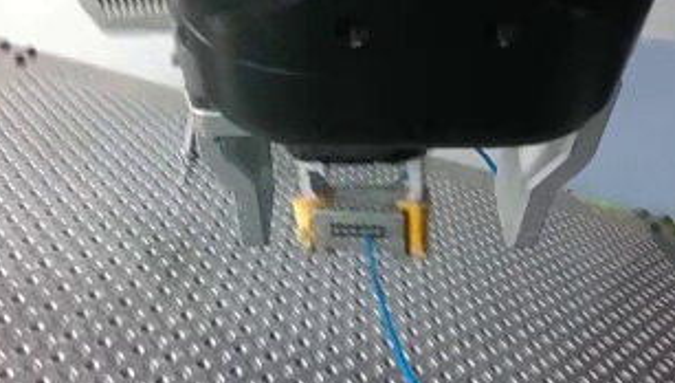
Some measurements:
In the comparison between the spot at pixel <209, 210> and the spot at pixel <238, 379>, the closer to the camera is the spot at pixel <238, 379>.
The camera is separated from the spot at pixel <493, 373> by 478 millimeters.
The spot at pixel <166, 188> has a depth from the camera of 579 millimeters.
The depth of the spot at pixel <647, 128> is 1041 millimeters.
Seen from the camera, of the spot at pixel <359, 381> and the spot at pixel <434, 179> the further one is the spot at pixel <434, 179>.
